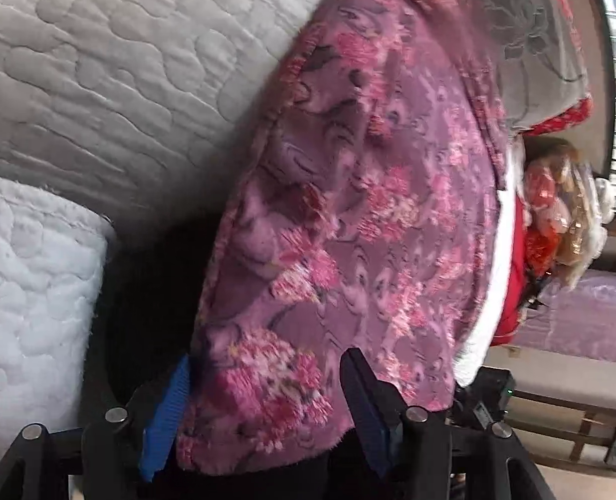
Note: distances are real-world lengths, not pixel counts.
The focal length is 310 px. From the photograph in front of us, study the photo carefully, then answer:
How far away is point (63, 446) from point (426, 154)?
0.261 meters

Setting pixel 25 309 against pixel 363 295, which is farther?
pixel 363 295

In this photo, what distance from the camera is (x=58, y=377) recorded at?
0.296 feet

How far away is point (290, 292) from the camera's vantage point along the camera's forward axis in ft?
0.459

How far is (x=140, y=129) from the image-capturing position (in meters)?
0.119

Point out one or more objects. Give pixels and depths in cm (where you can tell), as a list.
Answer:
- white quilted bed cover [83, 64]: 8.5 cm
- grey flowered cloth [526, 34]
- purple garment [362, 228]: 18.4 cm

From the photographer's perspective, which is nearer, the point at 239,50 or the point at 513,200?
the point at 239,50

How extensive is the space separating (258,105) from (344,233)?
8.4 centimetres

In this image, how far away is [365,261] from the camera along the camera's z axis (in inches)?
7.48

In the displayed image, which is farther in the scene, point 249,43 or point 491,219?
point 491,219

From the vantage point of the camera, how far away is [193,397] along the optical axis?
0.109 m

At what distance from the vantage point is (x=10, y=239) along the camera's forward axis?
2.97 inches

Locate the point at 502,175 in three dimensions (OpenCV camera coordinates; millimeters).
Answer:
(321, -126, 422)

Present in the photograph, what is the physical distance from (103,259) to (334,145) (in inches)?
5.08

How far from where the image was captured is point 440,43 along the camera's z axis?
24.0 centimetres

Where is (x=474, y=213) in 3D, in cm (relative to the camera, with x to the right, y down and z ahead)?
(19.3, -4.5, 31.7)

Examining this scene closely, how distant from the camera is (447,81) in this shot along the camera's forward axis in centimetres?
25.2

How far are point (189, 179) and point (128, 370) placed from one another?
108 millimetres
